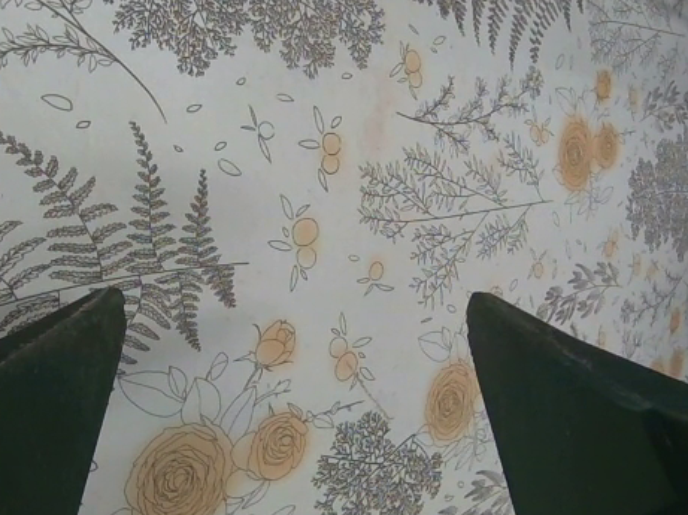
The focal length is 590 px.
Which is the far one, pixel 18,233 or pixel 223,451?
pixel 223,451
Which of these is closer to the viewer: pixel 273,379 or pixel 409,305?
pixel 273,379
What depth does the camera see pixel 227,357 at? (in millimeters) No need to be exact.
206 mm
Guess how far pixel 0,254 is from the lens. (in millimeters) No need to be exact.
153 mm
How far away from the viewer does pixel 23,321 sit? (in millimeters) No need to be exact.
159 mm
